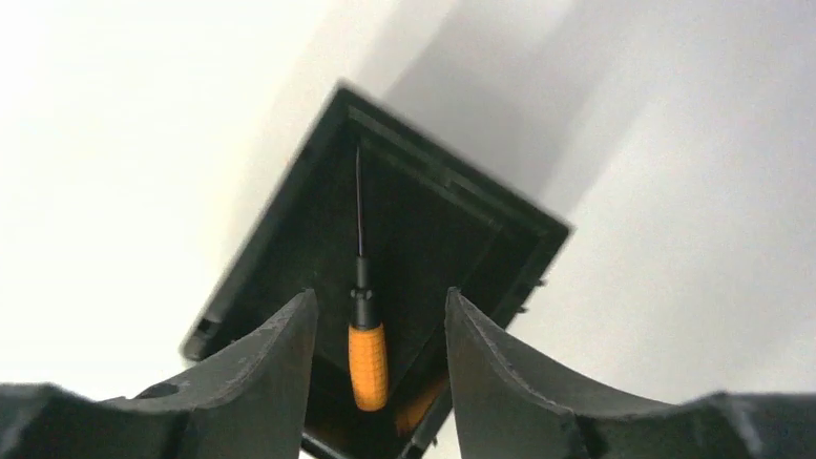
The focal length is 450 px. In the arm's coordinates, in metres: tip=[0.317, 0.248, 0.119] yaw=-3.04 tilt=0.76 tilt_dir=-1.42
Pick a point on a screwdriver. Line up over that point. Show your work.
Screwdriver: pixel (367, 349)
Going straight down, the gripper lands at: (389, 251)
Error right in the image: about -0.013 m
Error up in the image: about -0.054 m
Image right, in the arm's axes = (cos(yaw), sin(yaw)) = (cos(-3.04), sin(-3.04)) = (-0.995, -0.101)
Image up, in the arm's axes = (-sin(yaw), cos(yaw)) = (0.101, -0.995)
Move = error right * image right + error up * image up = -0.013 * (-0.995, -0.101) + (-0.054) * (0.101, -0.995) = (0.007, 0.055) m
Goal = tip + move = (0.317, 0.248) + (0.007, 0.055) = (0.324, 0.303) m
Distance to move = sqrt(0.007^2 + 0.055^2) = 0.055 m
Lined up before the move (within 0.02 m)? 0.055 >= 0.02, so no
